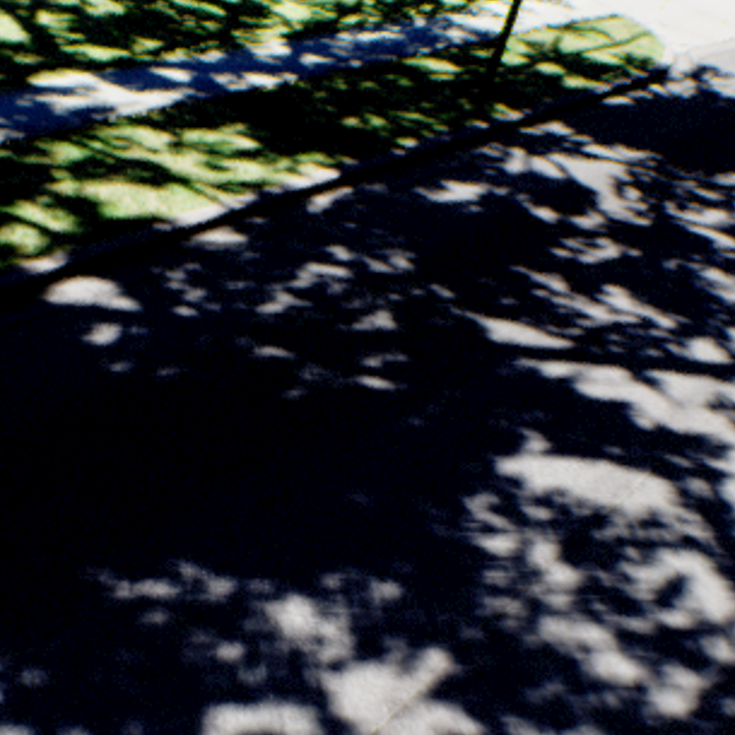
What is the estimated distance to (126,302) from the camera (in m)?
6.36

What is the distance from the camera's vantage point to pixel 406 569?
483 centimetres

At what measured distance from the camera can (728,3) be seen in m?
20.4

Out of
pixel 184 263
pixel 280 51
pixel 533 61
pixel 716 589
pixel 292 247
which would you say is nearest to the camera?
pixel 716 589

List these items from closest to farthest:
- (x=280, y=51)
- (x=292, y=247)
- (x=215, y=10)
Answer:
(x=292, y=247), (x=280, y=51), (x=215, y=10)

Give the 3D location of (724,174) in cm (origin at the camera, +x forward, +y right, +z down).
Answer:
(1197, 450, -233)

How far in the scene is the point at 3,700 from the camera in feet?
11.1

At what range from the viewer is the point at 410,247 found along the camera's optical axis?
27.2ft

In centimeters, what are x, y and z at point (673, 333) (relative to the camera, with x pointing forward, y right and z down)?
(814, 277, -20)

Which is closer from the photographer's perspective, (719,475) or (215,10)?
(719,475)

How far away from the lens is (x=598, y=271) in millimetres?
8828

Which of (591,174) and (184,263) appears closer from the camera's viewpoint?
(184,263)

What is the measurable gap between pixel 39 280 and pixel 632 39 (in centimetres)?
1309

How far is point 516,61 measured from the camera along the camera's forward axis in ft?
44.7

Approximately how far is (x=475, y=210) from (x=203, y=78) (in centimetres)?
385

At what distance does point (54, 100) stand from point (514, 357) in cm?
578

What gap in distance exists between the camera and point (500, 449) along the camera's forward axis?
605 centimetres

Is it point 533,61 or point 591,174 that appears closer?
point 591,174

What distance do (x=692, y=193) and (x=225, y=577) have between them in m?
8.85

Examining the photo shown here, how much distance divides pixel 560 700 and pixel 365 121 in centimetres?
773

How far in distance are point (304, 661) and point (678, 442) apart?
12.9 ft

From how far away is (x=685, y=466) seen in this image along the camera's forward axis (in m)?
6.49

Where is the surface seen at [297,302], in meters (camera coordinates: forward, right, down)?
(6.99, -0.66, -0.52)
